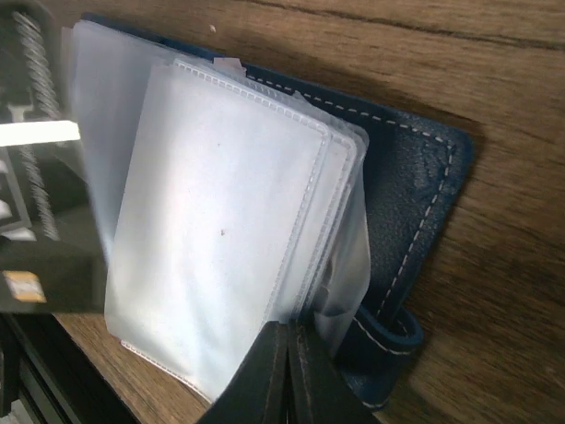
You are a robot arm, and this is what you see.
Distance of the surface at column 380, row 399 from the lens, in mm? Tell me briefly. The surface at column 380, row 399 sits 84 mm from the camera.
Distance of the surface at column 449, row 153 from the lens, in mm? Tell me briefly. The surface at column 449, row 153 sits 72 mm from the camera.
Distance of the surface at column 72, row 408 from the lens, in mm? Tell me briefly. The surface at column 72, row 408 sits 207 mm from the camera.
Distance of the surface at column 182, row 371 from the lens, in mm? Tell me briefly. The surface at column 182, row 371 sits 125 mm from the camera.
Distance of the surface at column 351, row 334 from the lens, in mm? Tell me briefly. The surface at column 351, row 334 sits 84 mm from the camera.
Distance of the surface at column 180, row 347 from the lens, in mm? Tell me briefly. The surface at column 180, row 347 sits 123 mm from the camera.
